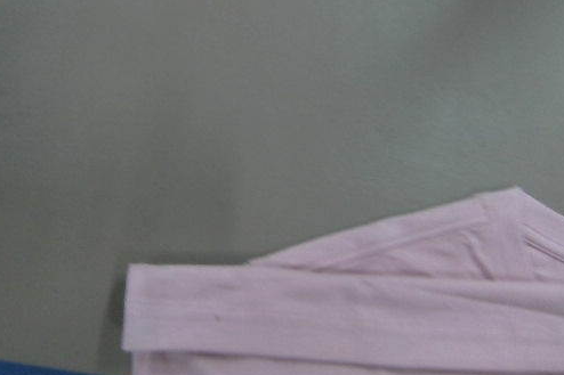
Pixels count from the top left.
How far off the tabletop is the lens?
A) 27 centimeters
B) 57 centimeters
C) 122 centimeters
A) 27 centimeters
